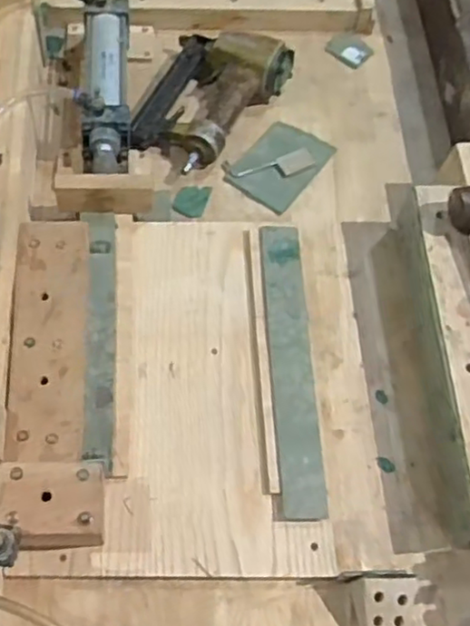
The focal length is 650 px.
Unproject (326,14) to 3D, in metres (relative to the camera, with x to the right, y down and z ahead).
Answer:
(0.122, -0.421, 1.020)

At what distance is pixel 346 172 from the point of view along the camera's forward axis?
92.1 cm

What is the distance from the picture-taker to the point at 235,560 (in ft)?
2.088

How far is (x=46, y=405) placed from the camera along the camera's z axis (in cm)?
63.1

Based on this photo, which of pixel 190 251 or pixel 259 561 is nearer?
pixel 259 561

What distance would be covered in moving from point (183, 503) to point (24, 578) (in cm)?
17.6

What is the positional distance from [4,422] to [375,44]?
0.788 meters

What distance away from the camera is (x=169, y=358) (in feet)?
2.417

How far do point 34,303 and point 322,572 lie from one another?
40.9 centimetres

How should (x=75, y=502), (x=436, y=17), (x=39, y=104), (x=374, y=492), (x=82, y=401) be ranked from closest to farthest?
(x=75, y=502), (x=82, y=401), (x=374, y=492), (x=39, y=104), (x=436, y=17)

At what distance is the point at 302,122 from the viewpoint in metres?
0.951

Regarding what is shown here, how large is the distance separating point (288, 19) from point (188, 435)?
650 millimetres

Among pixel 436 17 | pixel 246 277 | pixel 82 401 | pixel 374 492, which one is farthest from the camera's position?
pixel 436 17

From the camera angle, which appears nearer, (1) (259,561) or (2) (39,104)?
(1) (259,561)

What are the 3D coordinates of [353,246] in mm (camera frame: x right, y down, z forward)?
(143, -78, 861)

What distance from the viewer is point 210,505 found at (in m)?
0.660

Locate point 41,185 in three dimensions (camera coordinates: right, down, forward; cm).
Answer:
(-25.3, -16.0, 83.7)

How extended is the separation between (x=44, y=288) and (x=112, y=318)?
0.085 metres

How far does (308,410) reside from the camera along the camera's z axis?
2.335 feet

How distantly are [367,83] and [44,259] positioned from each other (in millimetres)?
546

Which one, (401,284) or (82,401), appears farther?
(401,284)

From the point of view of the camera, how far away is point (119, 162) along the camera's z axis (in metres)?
0.840

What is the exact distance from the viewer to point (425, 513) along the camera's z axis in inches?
27.64
